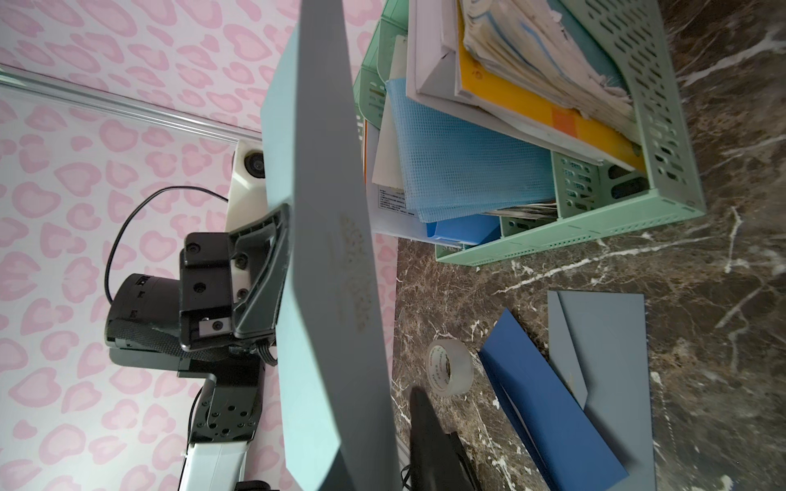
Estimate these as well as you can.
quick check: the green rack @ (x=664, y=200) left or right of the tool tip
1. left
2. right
2.
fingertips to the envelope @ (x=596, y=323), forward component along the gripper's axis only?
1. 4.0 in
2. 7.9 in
2.
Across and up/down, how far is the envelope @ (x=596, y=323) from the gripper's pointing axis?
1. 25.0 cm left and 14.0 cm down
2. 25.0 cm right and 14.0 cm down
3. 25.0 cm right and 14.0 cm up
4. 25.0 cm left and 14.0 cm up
2.
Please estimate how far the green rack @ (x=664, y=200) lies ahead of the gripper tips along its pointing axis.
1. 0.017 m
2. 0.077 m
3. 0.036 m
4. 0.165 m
4.
